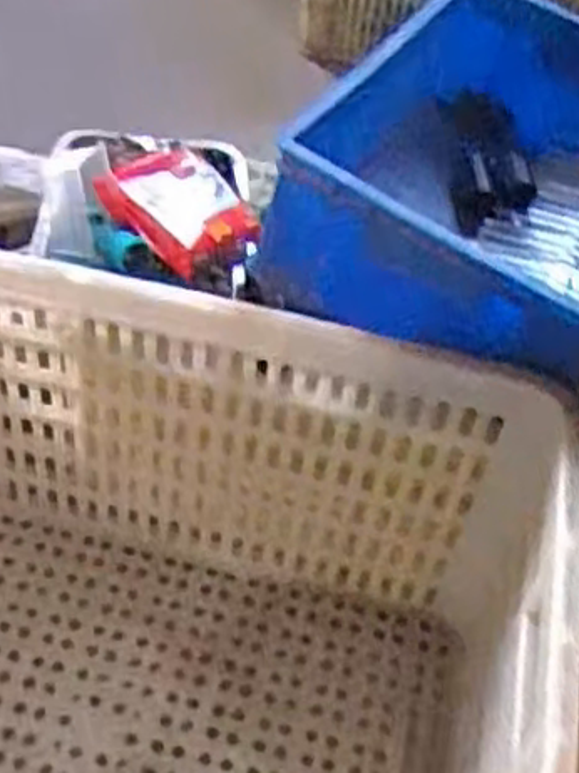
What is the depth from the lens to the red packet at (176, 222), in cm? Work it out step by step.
Edges: (122, 162), (229, 263)
Real span parallel to the image plane ≈ 12.3 cm
Apparent span = sqrt((229 - 122)^2 + (263 - 162)^2) = 147 px
Focal length ≈ 1090 px
Distance from the camera = focal length * real span / apparent span = 1090 * 12.3 / 147 = 91.2 cm
